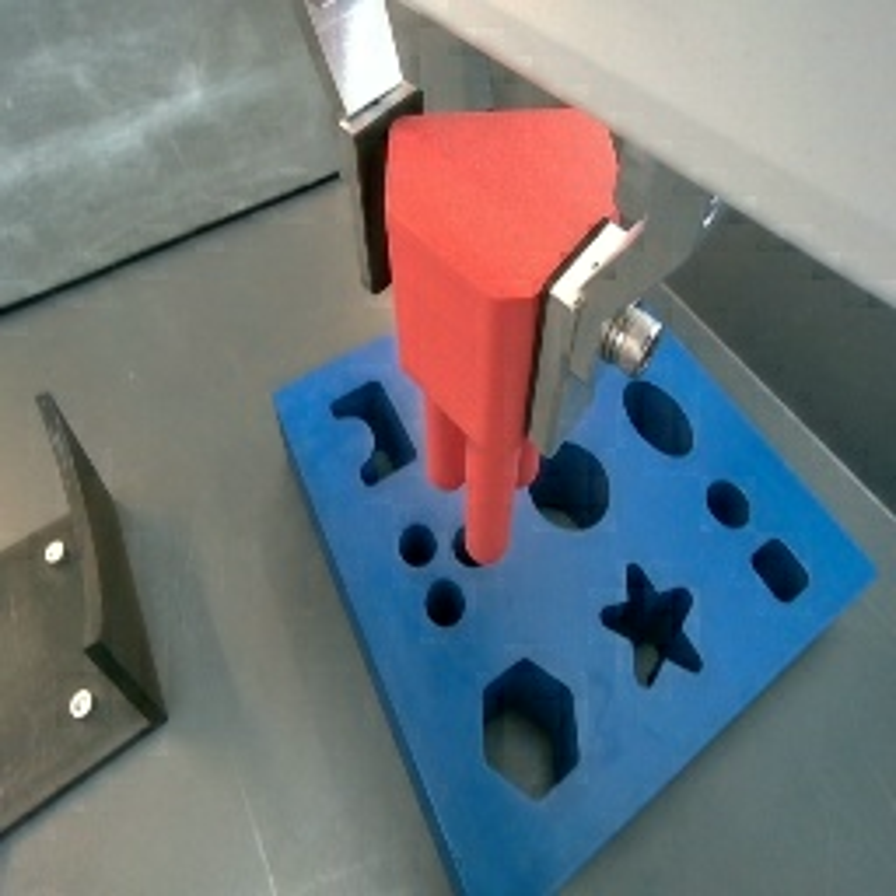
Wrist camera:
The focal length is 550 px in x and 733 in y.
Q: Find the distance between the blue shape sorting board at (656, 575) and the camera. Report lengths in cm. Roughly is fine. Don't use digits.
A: Twenty-six centimetres
